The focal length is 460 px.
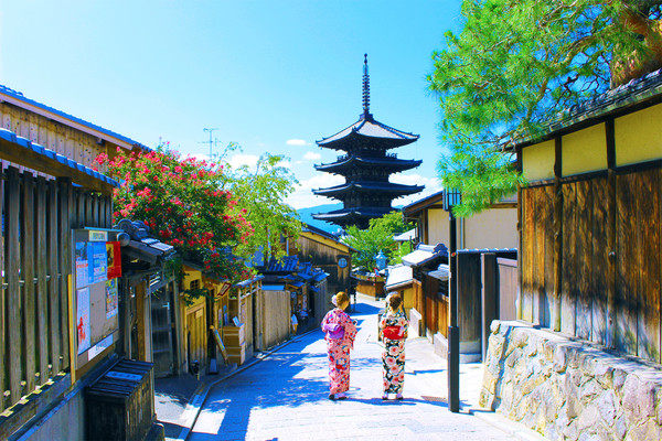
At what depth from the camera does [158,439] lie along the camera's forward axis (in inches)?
205

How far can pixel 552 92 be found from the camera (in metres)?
5.16

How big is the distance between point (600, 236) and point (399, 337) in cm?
357

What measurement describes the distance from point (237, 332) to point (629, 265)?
9.71 m

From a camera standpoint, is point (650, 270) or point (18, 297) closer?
point (18, 297)

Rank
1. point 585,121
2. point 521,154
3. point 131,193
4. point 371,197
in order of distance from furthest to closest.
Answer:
point 371,197, point 131,193, point 521,154, point 585,121

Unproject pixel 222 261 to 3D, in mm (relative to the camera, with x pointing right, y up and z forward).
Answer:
(-2304, -877, 9805)

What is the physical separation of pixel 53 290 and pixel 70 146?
8.67m

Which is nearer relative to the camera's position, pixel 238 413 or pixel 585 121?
pixel 585 121

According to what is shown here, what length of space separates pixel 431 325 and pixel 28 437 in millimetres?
10426

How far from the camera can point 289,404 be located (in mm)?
7332

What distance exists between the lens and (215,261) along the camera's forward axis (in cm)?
964

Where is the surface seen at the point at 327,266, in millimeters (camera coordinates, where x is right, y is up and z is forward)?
(-267, -3171, 32031)

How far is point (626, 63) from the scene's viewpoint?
191 inches

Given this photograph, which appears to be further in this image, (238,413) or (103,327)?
(238,413)

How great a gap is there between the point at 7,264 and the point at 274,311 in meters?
14.2

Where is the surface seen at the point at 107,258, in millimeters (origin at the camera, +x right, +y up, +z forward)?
(-2483, -423, 5141)

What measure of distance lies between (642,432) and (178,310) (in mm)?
7945

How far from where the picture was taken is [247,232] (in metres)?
11.4

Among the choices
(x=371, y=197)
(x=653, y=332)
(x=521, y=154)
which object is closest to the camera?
(x=653, y=332)

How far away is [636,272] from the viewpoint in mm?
4148

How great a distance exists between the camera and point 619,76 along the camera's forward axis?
4961 millimetres

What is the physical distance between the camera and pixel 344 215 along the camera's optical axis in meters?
43.1
